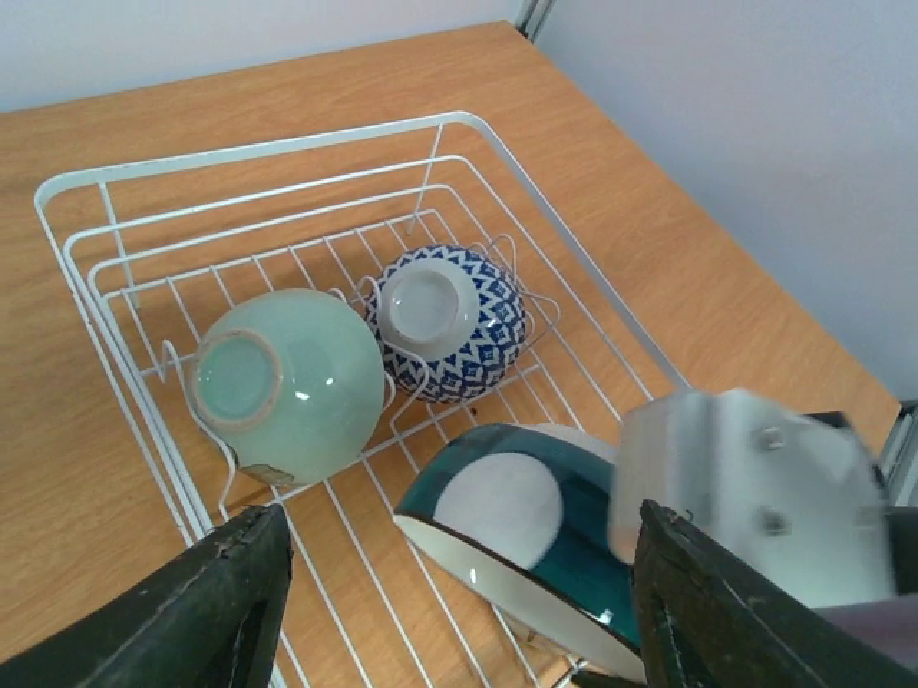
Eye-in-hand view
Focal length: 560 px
### How far is it from the fingertips to the pale green bowl seen at x=284, y=373 in mm? Reply in plain English.
It measures 209mm.

### What advance is still needed to bring the fingertips level with the rack seen at x=158, y=297 in mm? Reply in plain English.
297mm from the fingertips.

### am i left of the rack seen at x=158, y=297
(Y/N)
N

### How far forward until the jaws are level with the blue patterned bowl seen at x=451, y=308 in mm? Reply in plain English.
Around 256mm forward.

